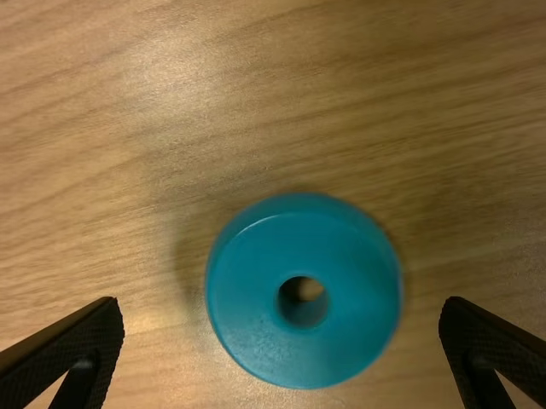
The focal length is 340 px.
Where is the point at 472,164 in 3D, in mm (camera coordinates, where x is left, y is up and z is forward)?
(-63, 12, 106)

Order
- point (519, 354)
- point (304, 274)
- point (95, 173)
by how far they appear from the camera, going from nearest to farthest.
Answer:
point (519, 354) < point (304, 274) < point (95, 173)

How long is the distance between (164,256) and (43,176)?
0.052 metres

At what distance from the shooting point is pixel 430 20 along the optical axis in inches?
3.95

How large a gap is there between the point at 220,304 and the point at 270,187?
0.041 m

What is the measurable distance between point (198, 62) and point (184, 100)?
0.042ft

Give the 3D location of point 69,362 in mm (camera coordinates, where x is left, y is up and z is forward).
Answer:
(39, -30, 62)

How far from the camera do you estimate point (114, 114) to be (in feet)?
0.370

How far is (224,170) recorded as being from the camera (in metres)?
0.113

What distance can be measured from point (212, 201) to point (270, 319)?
44mm

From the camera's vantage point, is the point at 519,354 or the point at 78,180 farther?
the point at 78,180

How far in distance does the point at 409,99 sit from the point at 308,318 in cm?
7.6

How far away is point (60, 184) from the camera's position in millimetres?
119

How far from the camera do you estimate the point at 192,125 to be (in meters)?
0.111

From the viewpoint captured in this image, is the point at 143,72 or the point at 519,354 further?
the point at 143,72

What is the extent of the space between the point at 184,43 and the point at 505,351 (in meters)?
0.117

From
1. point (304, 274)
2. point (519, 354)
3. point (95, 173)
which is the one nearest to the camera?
point (519, 354)

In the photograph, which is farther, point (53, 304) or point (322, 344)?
point (53, 304)

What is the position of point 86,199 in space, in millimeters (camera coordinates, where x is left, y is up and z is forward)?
(68, 1, 119)

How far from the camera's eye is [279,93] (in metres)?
0.107

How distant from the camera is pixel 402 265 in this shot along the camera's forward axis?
0.114 meters

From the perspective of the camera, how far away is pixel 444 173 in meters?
0.108

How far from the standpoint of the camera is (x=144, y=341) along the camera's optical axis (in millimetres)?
127
